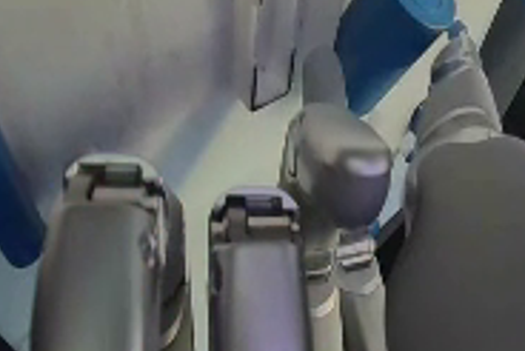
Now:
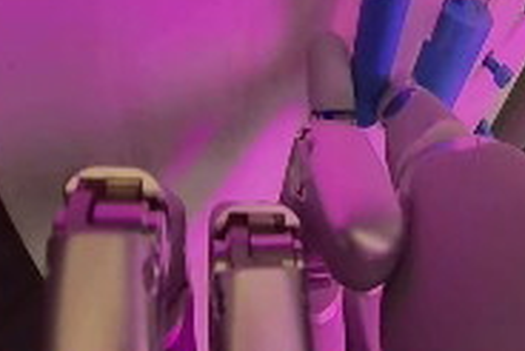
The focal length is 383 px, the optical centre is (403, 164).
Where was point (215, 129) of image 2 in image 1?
[122, 105]
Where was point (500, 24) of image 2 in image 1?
out of view
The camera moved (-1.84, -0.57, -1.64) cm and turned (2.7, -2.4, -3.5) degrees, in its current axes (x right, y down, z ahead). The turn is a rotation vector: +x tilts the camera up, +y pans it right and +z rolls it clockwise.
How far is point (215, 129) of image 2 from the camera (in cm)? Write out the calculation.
Match in image 1: (122, 105)
Lens distortion: too large to triangulate
Depth by eye ≈ 12.0 cm
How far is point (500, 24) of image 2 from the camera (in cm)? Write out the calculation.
Match in image 1: out of view, so can't triangulate
Depth by eye ≈ 23.7 cm
